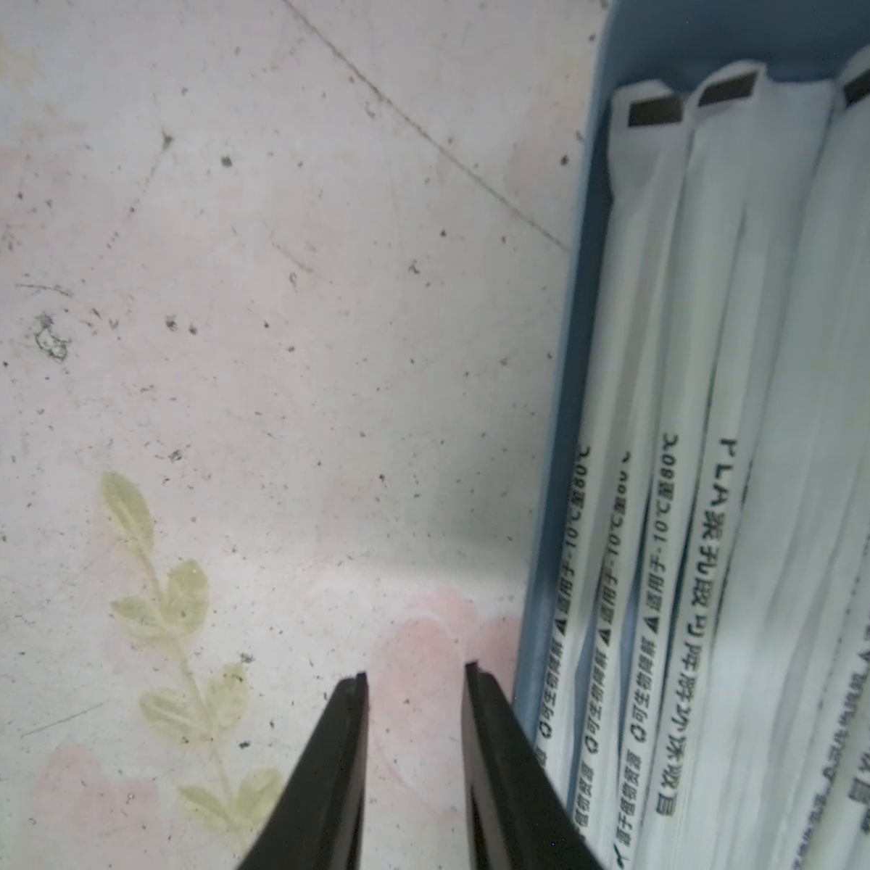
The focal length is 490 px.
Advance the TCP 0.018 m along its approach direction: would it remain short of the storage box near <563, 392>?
Yes

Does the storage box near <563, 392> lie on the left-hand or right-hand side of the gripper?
Right

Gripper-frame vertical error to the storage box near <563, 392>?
0.044 m up

